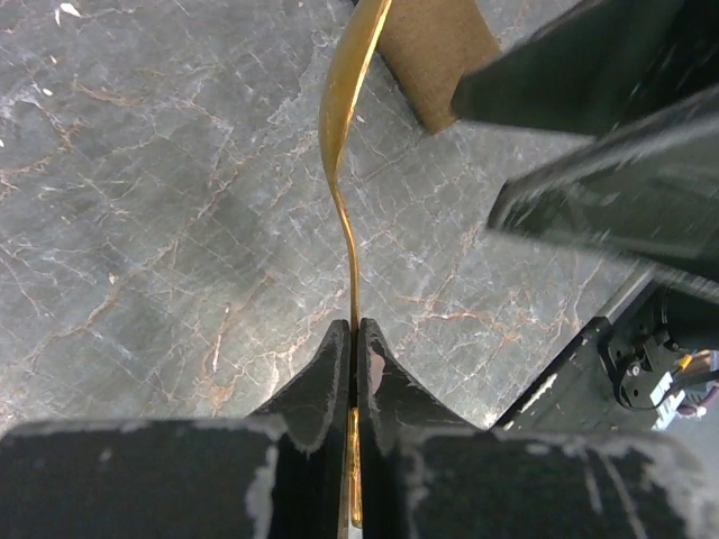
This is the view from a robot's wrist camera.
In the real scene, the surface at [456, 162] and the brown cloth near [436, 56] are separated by 7 cm, point to point.
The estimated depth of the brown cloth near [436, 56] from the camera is 30 cm.
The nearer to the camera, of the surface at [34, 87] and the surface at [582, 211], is the surface at [582, 211].
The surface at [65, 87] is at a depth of 22 cm.
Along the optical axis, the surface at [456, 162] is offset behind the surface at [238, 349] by 8 cm.
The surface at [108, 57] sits 23 cm from the camera.
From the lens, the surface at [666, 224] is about 11 cm away.
